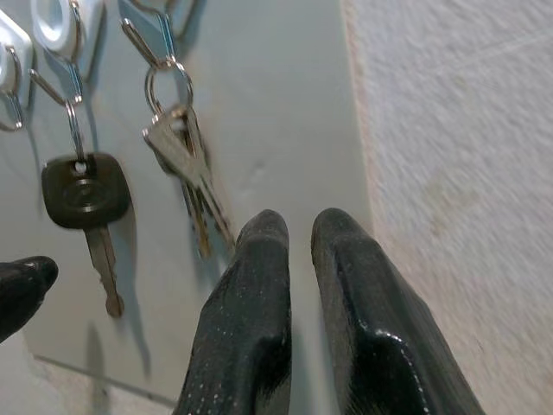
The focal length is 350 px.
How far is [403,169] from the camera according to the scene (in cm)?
10.7

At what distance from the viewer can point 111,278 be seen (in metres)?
0.177

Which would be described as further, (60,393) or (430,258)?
(60,393)

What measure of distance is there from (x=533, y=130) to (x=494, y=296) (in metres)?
0.048

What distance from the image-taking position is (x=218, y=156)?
0.135m

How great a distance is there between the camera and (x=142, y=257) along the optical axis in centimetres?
17.6

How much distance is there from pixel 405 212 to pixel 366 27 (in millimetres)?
56

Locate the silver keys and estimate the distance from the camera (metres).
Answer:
[177, 143], 0.128 metres

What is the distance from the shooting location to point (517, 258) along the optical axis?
0.099 m

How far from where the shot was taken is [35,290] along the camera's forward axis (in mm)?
178

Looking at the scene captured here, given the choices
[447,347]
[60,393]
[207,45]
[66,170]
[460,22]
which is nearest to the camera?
[447,347]

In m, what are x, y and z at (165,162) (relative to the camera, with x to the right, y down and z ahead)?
(-0.039, -0.015, 0.128)

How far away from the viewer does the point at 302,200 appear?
0.123 meters

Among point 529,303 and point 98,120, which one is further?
point 98,120

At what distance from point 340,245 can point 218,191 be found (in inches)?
2.71

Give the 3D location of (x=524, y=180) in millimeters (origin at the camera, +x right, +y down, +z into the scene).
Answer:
(67, -6, 94)

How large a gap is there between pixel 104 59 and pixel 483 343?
182 mm

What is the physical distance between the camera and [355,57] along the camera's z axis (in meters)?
0.105
